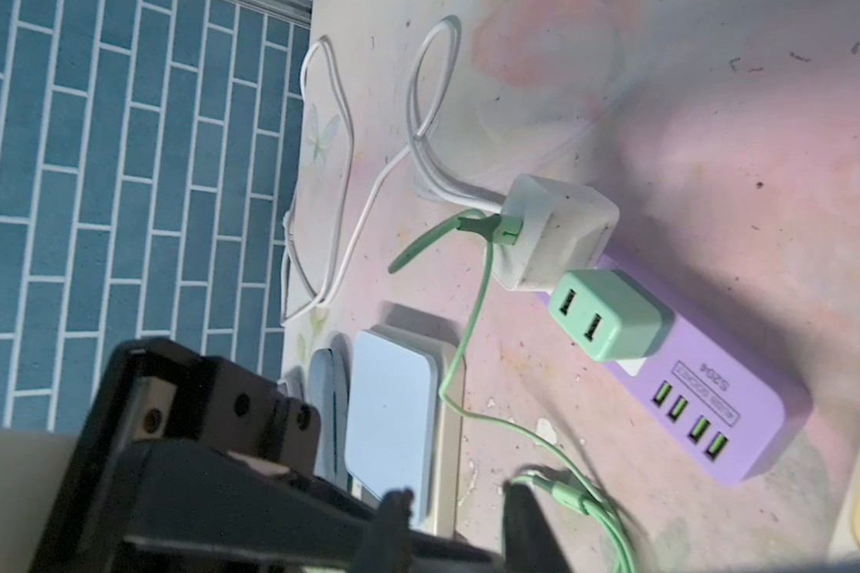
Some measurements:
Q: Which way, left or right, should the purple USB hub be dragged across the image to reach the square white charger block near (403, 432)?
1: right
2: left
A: 2: left
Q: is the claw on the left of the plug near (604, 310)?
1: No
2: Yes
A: 2: Yes
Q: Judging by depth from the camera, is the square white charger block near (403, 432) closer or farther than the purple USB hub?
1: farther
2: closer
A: 1: farther
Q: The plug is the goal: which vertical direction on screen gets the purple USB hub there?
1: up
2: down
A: 1: up
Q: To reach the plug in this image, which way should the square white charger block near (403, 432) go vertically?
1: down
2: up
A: 2: up
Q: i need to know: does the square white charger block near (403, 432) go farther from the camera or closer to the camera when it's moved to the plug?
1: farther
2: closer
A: 2: closer
